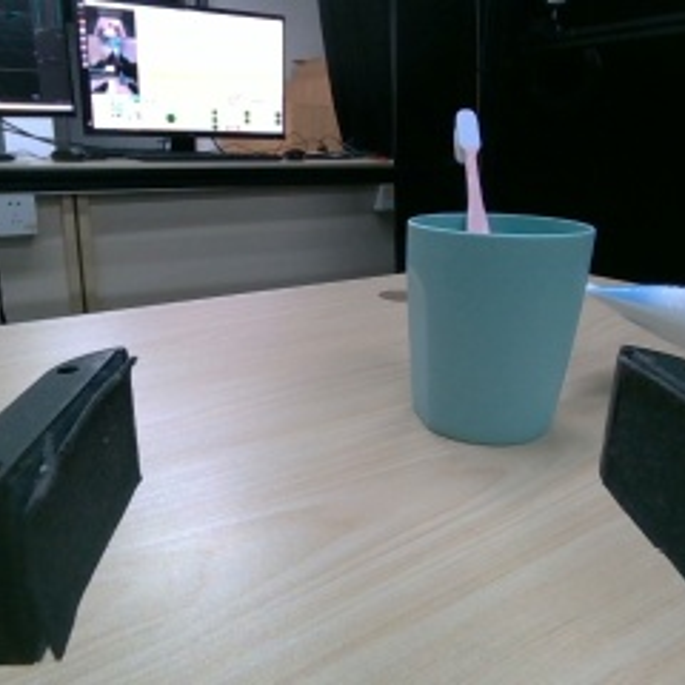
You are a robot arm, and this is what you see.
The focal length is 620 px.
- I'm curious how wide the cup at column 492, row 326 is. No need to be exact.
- 3 in
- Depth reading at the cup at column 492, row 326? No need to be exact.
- 11 in
